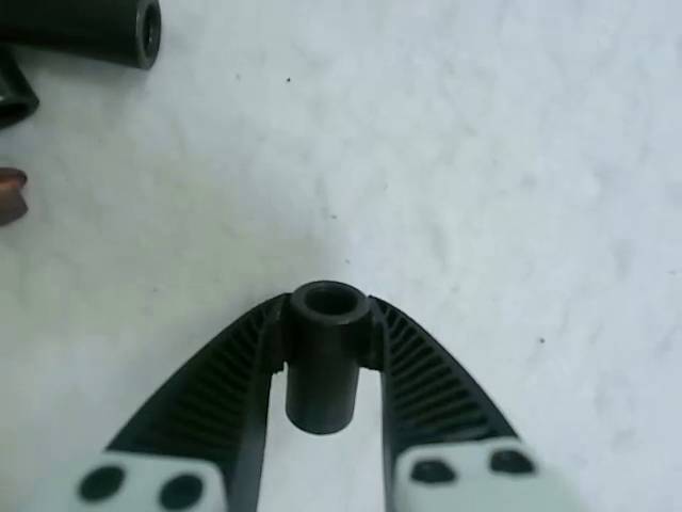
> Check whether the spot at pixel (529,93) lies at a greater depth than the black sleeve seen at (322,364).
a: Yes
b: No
a
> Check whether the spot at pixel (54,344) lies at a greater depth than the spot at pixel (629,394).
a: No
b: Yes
a
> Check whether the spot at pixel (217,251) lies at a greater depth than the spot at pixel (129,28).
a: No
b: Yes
b
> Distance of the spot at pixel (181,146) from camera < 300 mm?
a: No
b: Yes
b
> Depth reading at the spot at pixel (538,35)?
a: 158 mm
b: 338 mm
a
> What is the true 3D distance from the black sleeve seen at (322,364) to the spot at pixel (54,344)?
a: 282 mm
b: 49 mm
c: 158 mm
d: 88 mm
d
